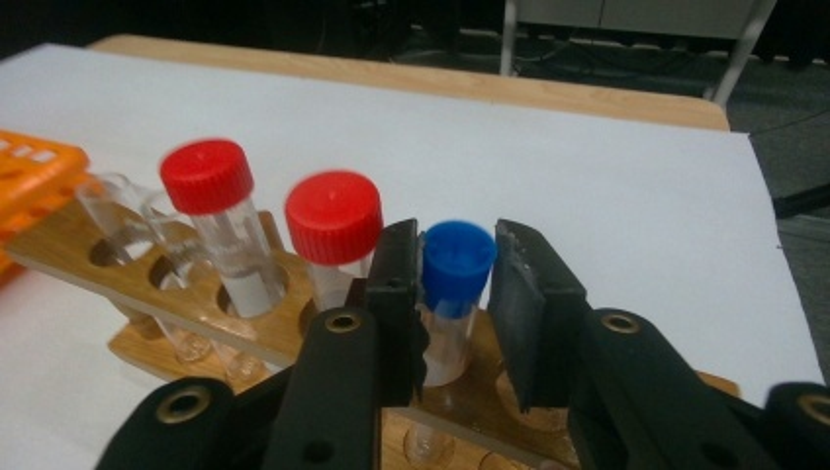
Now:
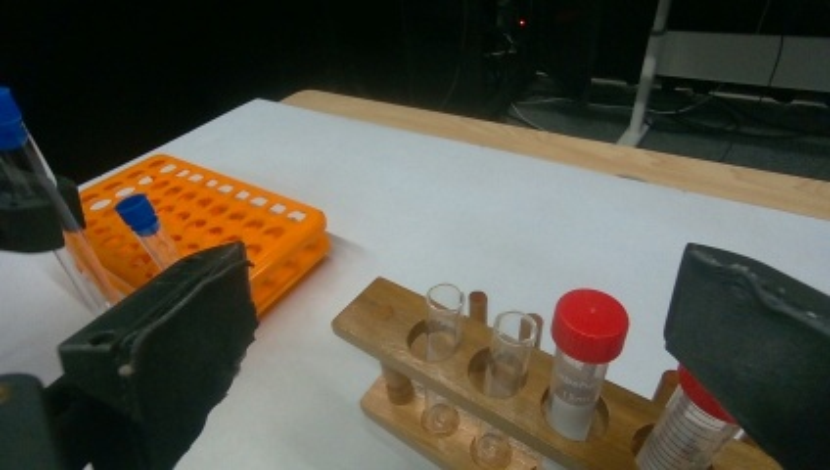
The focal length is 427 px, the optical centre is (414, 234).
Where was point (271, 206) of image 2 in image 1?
[12, 149]
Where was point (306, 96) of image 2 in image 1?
[120, 42]
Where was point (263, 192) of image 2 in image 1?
[6, 135]
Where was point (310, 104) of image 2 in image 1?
[122, 50]
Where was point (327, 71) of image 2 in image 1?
[178, 28]
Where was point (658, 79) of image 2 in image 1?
[522, 26]
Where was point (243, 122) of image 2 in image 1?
[24, 70]
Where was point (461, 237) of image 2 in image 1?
[263, 167]
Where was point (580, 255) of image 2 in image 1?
[383, 171]
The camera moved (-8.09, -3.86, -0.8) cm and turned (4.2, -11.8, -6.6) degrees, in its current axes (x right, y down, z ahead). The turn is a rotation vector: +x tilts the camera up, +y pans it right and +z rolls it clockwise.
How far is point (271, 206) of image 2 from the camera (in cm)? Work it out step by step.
Match in image 1: (12, 149)
Lens distortion: small
Without the rotation = (12, 149) rotated by (-4.2, 11.8, 6.6) degrees = (165, 157)
Shift in x = 165 - 271 = -106 px
Pixels from centre = 165 - 414 = -249 px
Depth = (focal length × move right - pixels from centre × move ahead) / shift = (427 × (-8.09) - (-249) × (-0.8)) / (-106) = (-3454.43 - 199.2) / (-106) = -3653.63 / (-106) = 34.5 cm
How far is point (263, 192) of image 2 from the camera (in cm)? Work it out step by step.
Match in image 1: (6, 135)
Lens distortion: small
Without the rotation = (6, 135) rotated by (-4.2, 11.8, 6.6) degrees = (162, 145)
Shift in x = 162 - 263 = -101 px
Pixels from centre = 162 - 414 = -252 px
Depth = (focal length × move right - pixels from centre × move ahead) / shift = (427 × (-8.09) - (-252) × (-0.8)) / (-101) = (-3454.43 - 201.6) / (-101) = -3656.03 / (-101) = 36.2 cm
